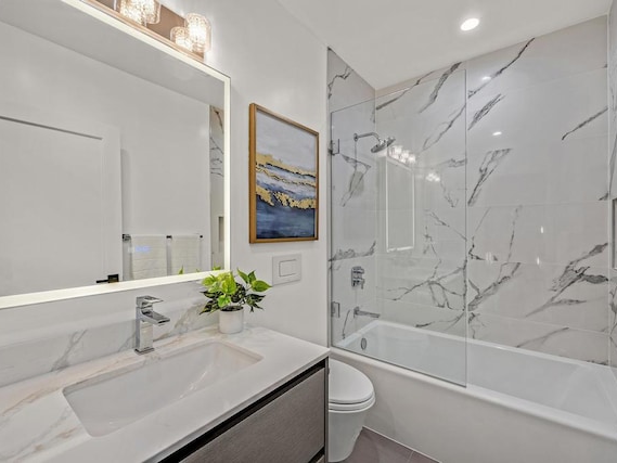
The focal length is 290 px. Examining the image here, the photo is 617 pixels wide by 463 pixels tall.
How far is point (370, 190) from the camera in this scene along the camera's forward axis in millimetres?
2310

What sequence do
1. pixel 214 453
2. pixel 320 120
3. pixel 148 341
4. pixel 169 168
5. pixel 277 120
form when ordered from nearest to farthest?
pixel 214 453 < pixel 148 341 < pixel 169 168 < pixel 277 120 < pixel 320 120

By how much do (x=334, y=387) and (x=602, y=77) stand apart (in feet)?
8.06

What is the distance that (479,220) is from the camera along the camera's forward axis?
2.16m

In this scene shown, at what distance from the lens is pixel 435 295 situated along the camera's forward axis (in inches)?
81.7

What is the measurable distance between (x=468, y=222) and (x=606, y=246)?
30.0 inches

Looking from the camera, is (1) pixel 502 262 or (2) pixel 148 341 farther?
(1) pixel 502 262

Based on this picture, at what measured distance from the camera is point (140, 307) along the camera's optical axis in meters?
1.02

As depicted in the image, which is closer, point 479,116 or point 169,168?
point 169,168

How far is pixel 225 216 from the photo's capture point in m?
1.36

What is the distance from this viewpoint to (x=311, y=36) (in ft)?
6.20

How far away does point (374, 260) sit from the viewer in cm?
238

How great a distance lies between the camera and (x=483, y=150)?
7.01 ft

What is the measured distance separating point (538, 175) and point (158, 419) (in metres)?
2.44

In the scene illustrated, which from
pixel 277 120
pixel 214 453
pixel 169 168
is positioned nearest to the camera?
pixel 214 453

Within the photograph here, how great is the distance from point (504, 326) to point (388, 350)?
86 centimetres

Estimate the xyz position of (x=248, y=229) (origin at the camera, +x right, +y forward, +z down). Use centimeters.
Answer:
(-30, 147, -1)

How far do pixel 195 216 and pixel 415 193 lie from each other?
5.11 ft

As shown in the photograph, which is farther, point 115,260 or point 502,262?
point 502,262

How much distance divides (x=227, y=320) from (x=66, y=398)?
53 cm

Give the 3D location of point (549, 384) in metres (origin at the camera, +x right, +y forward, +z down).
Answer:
(1.51, 1.82, 0.96)

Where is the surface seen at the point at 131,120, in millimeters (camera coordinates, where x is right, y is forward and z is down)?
(-657, 1078, -411)

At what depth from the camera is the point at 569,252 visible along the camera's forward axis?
189 cm
